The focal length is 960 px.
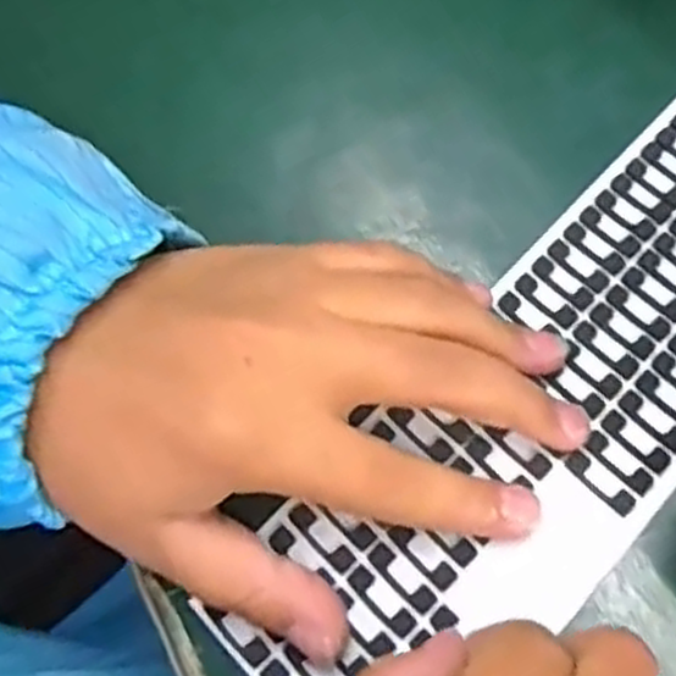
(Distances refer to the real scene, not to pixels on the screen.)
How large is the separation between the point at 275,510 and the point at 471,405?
0.196 feet

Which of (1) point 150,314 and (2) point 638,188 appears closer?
(1) point 150,314

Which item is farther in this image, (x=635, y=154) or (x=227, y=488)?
(x=635, y=154)

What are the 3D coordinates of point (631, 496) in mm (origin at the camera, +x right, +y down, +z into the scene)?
(72, 39, 234)

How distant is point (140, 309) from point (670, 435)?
0.435 ft

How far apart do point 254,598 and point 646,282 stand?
12.8 centimetres

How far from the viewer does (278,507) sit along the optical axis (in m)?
0.251

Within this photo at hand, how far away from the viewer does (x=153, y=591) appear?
249 mm

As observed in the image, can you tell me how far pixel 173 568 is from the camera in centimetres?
22.7

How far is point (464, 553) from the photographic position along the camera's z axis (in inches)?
9.38

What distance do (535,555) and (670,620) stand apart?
0.034 meters

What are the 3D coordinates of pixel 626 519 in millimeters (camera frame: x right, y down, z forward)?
(71, 44, 233)

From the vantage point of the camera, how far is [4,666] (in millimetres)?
313

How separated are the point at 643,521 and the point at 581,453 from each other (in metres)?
0.022

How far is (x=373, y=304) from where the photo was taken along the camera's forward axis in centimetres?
22.8

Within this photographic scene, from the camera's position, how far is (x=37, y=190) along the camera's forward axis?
23.9cm

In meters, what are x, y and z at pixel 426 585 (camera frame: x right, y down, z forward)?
(0.022, 0.058, 0.236)

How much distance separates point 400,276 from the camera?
9.25 inches

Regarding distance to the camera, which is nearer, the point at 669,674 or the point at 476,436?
the point at 669,674

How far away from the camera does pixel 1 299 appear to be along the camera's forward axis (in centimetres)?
22.8
